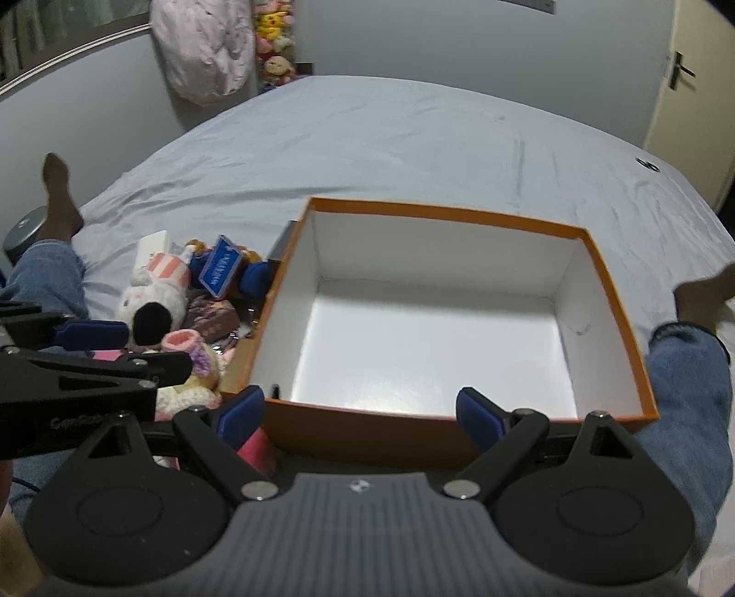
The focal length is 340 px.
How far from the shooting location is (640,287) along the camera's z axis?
412mm

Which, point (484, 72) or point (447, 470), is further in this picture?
point (484, 72)

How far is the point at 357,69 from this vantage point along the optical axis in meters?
1.783

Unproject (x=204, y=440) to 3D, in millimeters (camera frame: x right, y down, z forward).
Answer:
(-38, 32, 72)

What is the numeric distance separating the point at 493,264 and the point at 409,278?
9.7 centimetres

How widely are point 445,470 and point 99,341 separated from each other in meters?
0.260

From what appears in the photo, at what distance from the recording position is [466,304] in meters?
0.377

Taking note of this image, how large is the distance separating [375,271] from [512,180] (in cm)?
40.3

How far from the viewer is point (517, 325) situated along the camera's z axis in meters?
0.357

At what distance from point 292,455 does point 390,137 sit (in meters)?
0.675

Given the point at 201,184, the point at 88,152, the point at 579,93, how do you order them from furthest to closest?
the point at 579,93
the point at 88,152
the point at 201,184

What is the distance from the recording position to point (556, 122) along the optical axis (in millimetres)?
930

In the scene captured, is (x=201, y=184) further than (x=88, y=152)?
No

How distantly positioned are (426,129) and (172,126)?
4.772ft

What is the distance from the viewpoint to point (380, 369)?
0.327 meters

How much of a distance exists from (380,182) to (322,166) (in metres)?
0.124

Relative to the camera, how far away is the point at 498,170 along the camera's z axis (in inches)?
24.28

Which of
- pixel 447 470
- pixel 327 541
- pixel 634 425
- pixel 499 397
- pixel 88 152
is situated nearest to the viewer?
pixel 327 541

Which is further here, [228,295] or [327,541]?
[228,295]

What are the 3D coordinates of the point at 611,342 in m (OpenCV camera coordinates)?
(0.217, 0.030, 0.242)

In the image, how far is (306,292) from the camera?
34.7 cm

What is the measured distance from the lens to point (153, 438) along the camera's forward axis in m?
0.075

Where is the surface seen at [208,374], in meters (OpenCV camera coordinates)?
(-0.121, 0.051, 0.243)
